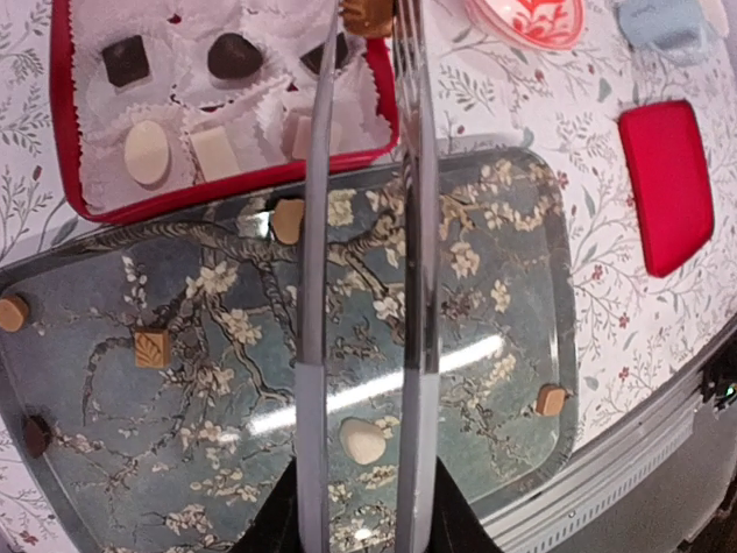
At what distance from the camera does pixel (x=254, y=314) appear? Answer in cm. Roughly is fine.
Somewhere near 24 cm.
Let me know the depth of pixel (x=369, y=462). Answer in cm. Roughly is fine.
26 cm from the camera.
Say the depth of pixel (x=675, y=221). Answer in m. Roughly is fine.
Depth: 0.37 m.
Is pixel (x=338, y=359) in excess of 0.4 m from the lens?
No.
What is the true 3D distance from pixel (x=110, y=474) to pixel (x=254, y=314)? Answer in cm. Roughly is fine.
roughly 17 cm
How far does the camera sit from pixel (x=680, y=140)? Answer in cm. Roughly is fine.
About 36 cm from the camera.
